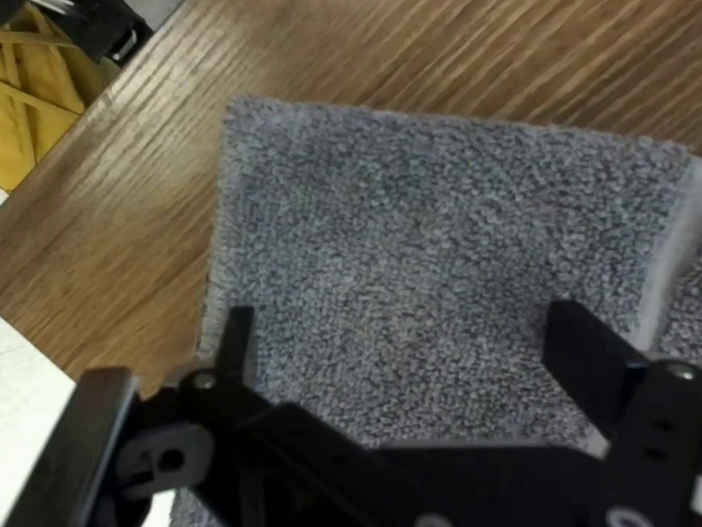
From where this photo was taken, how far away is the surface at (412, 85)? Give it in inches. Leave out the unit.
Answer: 6.7
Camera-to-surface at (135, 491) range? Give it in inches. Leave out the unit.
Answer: 4.2
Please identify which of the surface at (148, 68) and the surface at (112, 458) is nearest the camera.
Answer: surface at (112, 458)
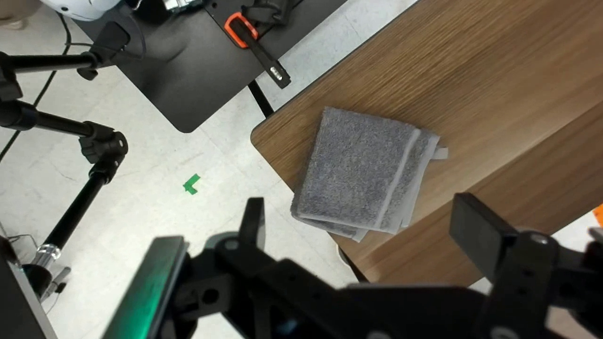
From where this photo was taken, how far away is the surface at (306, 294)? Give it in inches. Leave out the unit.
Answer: 3.3
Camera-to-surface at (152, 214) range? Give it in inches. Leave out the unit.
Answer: 51.8
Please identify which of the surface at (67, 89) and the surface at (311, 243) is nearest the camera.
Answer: surface at (67, 89)
